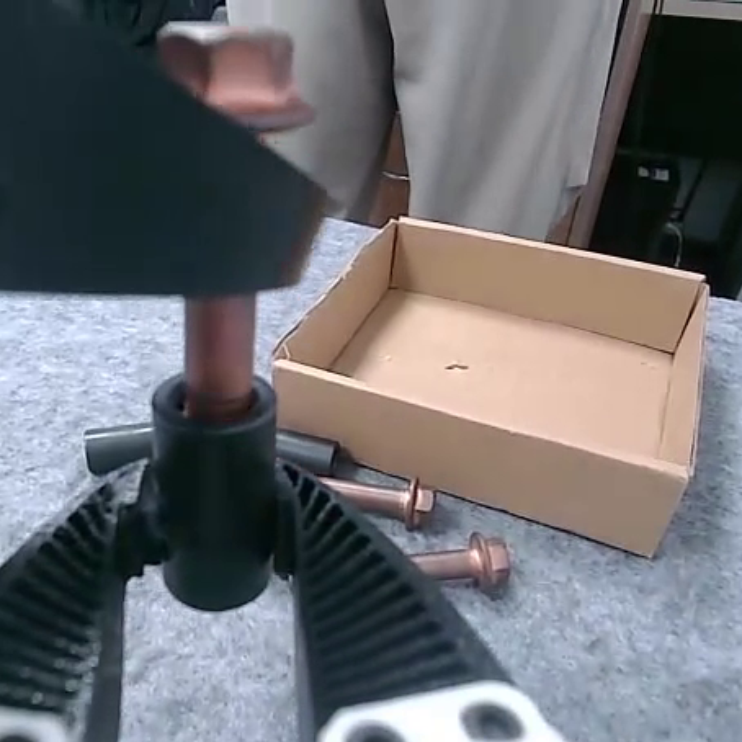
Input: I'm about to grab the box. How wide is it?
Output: Approximately 15.5 cm.
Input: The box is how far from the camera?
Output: Around 35.1 cm.
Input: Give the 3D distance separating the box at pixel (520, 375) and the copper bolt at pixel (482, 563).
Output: The distance is about 13.1 cm.
